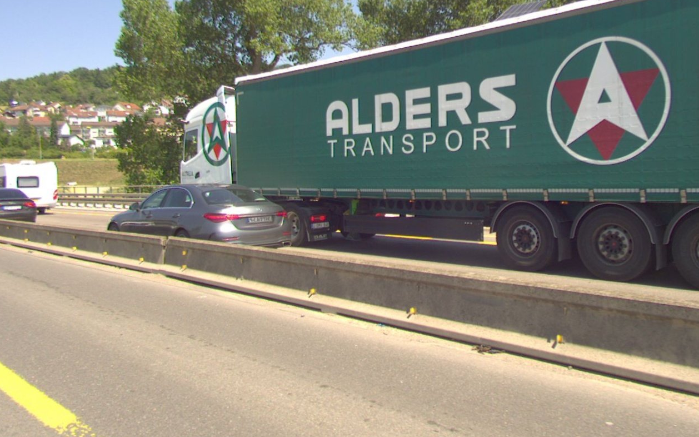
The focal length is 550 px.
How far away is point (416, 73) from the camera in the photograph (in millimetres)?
9781

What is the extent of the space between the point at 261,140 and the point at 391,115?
4.22 meters

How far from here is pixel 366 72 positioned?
34.9 ft

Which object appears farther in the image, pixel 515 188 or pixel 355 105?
pixel 355 105

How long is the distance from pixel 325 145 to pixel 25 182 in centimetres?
2303

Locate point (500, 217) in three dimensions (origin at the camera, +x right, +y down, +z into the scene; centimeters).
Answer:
(261, -2, 942)

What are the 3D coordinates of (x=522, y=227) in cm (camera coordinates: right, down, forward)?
(356, 19, 1120)

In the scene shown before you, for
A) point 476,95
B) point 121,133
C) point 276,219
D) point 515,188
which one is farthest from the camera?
point 121,133

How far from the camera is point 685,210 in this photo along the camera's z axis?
717 centimetres

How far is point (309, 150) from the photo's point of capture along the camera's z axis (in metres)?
12.0

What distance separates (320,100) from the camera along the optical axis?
11716mm

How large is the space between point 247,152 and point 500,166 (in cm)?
710

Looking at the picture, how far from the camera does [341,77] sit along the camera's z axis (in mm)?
11187

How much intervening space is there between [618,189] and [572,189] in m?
0.67

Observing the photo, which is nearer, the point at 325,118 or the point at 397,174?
the point at 397,174

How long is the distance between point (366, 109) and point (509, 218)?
3.47m

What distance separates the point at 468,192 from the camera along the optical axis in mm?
9110

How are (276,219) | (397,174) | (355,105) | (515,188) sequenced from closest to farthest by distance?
(515,188)
(276,219)
(397,174)
(355,105)

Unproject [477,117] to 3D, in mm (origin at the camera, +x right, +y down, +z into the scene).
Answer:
(2102, -1624, 8897)

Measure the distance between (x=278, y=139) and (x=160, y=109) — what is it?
36.5 m

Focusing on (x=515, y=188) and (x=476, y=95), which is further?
(x=476, y=95)

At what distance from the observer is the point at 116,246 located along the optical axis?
1030 cm

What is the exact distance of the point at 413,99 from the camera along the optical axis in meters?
9.88
